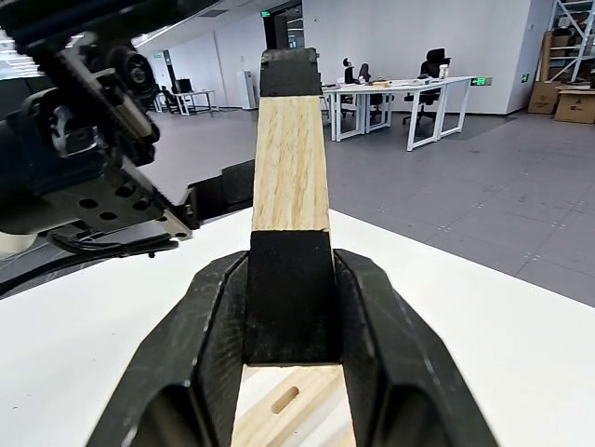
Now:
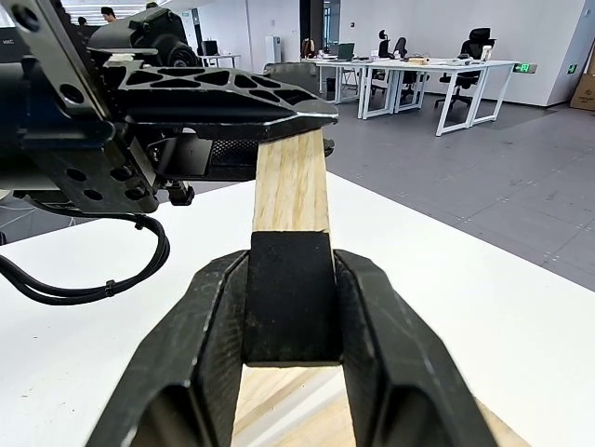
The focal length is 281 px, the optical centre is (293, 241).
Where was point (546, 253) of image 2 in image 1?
[526, 254]
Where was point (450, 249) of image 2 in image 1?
[430, 268]
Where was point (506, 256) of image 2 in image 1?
[484, 270]
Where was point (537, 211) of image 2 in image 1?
[512, 214]
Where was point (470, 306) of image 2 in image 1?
[456, 326]
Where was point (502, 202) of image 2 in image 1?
[477, 208]
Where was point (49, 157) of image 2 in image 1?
moved
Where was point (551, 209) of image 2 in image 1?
[524, 210]
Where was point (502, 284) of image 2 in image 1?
[484, 299]
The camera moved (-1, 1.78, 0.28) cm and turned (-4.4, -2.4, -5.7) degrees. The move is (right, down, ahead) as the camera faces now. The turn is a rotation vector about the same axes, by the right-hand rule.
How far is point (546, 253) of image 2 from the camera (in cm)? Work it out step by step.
Same point in image 1: (526, 254)
Lens distortion: small
With the camera's turn undone = (526, 254) rotated by (4.4, 2.4, 5.7) degrees = (544, 257)
Disparity in y = 257 − 253 = 4 px, too small to triangulate
Depth by eye ≈ 146.4 cm
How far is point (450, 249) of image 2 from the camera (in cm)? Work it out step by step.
Same point in image 1: (430, 268)
Lens distortion: small
With the camera's turn undone = (430, 268) rotated by (4.4, 2.4, 5.7) degrees = (442, 261)
Disparity in y = 261 − 249 = 12 px
Pixels from centre = 261 − 241 = 20 px
Depth = (focal length × move down − pixels from centre × move ahead) / disparity = (281 × 1.78 − 20 × 0.28) / 12 = (500.18 − 5.6) / 12 = 494.58 / 12 = 41.2 cm
